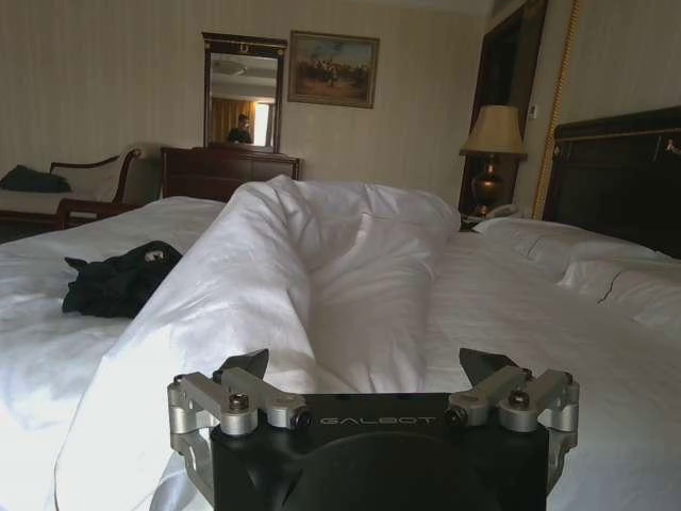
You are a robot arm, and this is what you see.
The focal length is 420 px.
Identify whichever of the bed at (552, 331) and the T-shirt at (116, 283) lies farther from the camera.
The bed is deeper.

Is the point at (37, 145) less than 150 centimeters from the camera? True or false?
False

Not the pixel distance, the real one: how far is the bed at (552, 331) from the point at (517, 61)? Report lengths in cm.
Somewhere around 267.6 centimeters.

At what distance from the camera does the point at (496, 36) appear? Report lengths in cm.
342.2 centimeters or so.

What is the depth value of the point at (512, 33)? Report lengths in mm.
The camera is 3250 millimeters from the point at (512, 33).

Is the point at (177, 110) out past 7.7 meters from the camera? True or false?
False

